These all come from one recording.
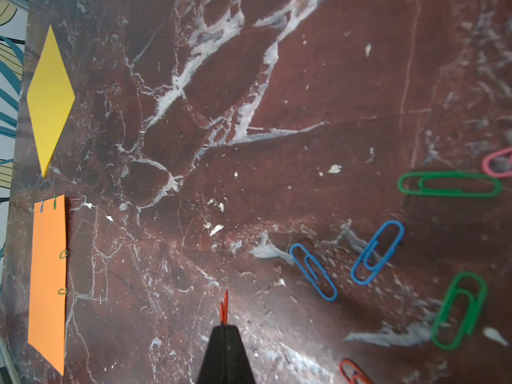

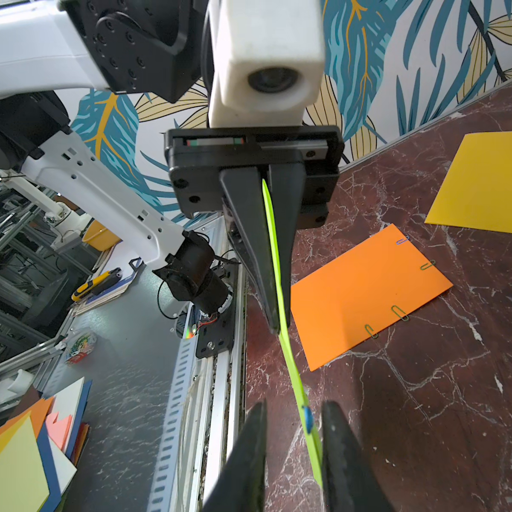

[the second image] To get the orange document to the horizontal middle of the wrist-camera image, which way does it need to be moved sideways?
Left.

